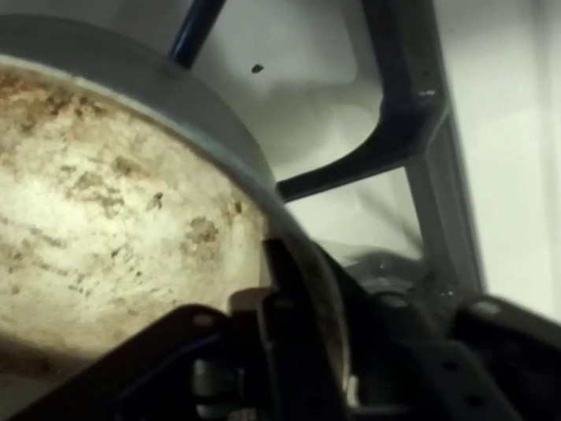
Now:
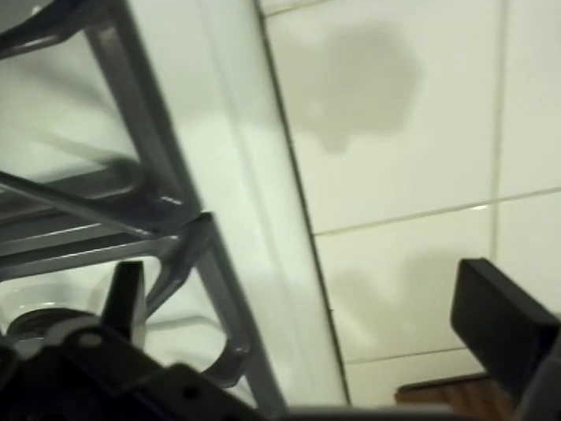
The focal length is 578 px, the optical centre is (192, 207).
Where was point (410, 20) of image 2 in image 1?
out of view
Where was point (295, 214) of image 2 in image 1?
out of view
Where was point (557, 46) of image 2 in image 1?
out of view
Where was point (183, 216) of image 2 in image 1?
hidden
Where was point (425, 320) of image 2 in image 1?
out of view
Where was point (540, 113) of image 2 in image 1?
out of view
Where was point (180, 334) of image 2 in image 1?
out of view
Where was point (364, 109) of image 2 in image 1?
out of view
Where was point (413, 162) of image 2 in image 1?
out of view
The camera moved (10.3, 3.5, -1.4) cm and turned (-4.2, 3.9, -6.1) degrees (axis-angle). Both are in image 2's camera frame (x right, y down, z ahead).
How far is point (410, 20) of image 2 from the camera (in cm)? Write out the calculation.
In image 1: out of view, so can't triangulate
Estimated depth ≈ 20.3 cm
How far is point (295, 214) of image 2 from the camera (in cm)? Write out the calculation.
In image 1: out of view, so can't triangulate
Estimated depth ≈ 27.3 cm
